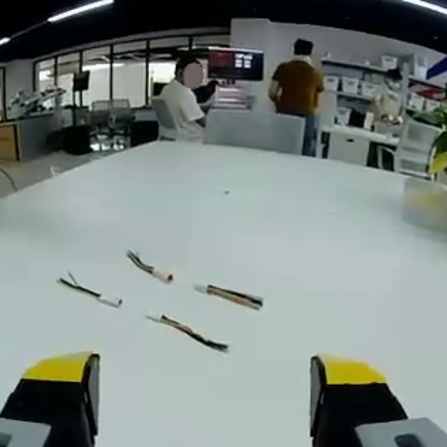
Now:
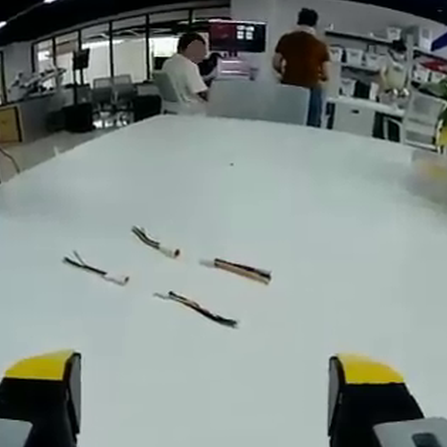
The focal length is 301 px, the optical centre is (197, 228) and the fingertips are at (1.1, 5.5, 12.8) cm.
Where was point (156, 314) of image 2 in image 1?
[148, 337]
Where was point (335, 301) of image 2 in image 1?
[325, 326]
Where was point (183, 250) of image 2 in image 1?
[176, 275]
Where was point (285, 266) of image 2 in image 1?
[277, 292]
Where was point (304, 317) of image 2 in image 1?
[294, 341]
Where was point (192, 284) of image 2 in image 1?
[184, 309]
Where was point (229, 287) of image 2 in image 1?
[220, 312]
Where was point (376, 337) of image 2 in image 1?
[365, 353]
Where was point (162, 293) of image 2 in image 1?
[155, 317]
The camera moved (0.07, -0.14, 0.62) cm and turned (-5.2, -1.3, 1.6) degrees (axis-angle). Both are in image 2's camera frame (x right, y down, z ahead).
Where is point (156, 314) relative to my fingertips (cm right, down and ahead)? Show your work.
Match in image 1: (148, 337)
Lens distortion: small
With the camera's turn undone = (148, 337) rotated by (5.2, 1.3, -1.6) degrees = (159, 308)
Parallax in y = 308 − 314 = -6 px, too small to triangulate
Depth ≈ 27.7 cm
Right of the camera ≈ -3.9 cm
Down from the camera ≈ 8.2 cm
Offset = (right, down, depth) − fingertips = (-3.9, 8.2, 27.7) − (1.1, 5.5, 12.8) = (-5.0, 2.7, 14.9) cm
Would the fingertips close on that exact spot? no
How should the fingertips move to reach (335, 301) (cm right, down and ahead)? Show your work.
Match in image 1: (325, 326)
Lens distortion: too large to triangulate
Depth ≈ 28.2 cm
Right of the camera ≈ 14.3 cm
Down from the camera ≈ 7.6 cm
Offset = (right, down, depth) − fingertips = (14.3, 7.6, 28.2) − (1.1, 5.5, 12.8) = (13.2, 2.1, 15.4) cm
Would the fingertips close on that exact spot? no
